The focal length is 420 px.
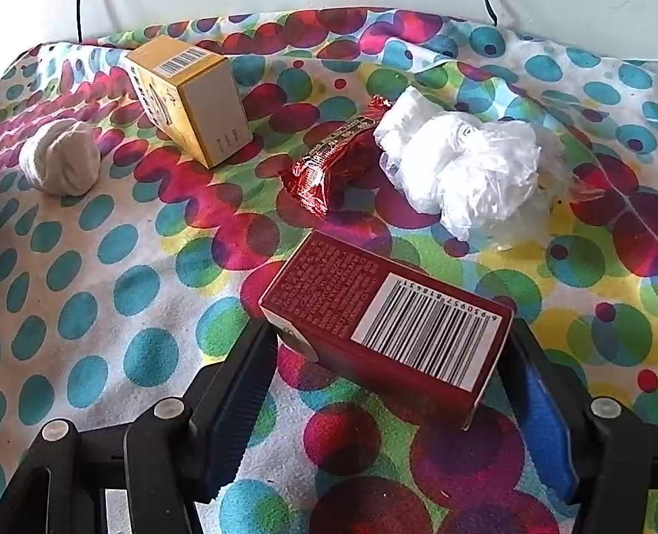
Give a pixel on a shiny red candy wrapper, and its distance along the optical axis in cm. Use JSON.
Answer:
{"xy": [330, 161], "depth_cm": 16.6}

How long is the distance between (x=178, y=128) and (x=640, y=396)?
0.774ft

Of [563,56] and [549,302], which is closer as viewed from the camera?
[549,302]

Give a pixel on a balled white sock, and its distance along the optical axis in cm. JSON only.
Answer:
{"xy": [61, 155], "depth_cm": 19.5}

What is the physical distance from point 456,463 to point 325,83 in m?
0.204

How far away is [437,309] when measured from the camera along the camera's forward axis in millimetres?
103

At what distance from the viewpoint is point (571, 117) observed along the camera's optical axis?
18.3 cm

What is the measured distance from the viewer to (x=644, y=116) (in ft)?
0.572

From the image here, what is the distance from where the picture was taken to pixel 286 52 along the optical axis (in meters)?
0.270

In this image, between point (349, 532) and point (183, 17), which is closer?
point (349, 532)

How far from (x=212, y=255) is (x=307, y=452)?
92 millimetres

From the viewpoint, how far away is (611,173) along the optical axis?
158 millimetres

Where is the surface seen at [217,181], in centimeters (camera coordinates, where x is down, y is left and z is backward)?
(-4.1, 5.6, -20.0)

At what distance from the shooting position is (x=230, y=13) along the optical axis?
0.289 metres

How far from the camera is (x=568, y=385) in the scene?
0.260ft

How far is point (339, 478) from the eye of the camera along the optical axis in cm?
11.3

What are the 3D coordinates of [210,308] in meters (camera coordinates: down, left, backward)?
(0.017, 0.046, -0.157)

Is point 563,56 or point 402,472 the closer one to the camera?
point 402,472

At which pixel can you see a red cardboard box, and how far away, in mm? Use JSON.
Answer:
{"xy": [387, 321], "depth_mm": 104}

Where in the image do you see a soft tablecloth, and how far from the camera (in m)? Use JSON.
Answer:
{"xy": [68, 335], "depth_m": 0.161}

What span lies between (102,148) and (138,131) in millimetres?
28
